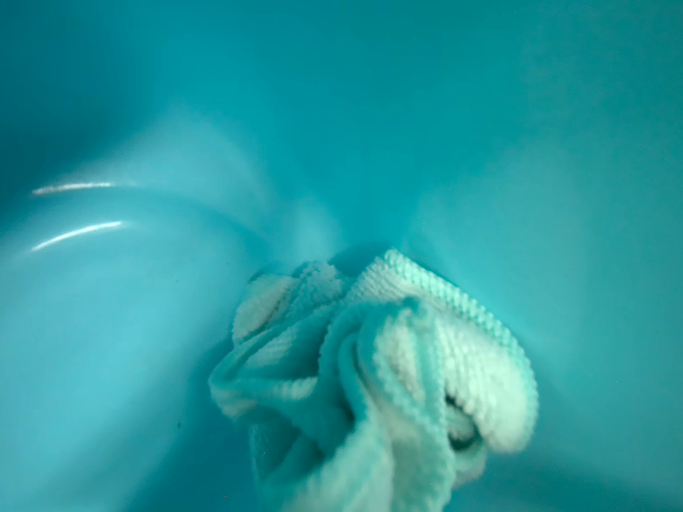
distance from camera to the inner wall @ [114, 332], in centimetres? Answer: Approx. 10.0 centimeters.
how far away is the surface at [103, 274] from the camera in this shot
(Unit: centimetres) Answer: Approx. 9.9 centimeters.
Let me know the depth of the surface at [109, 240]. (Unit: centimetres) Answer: Approx. 9.8 centimeters.
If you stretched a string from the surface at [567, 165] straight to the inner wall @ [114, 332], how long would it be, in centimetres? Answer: Approx. 13.4 centimeters.
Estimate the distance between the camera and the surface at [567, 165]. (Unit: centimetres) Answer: Approx. 5.1 centimeters.
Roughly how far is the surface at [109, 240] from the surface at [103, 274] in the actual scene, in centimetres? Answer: Approx. 1.1 centimeters.
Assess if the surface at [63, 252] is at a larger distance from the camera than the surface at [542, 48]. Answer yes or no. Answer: Yes.
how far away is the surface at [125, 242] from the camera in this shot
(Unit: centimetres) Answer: Approx. 10.0 centimeters.
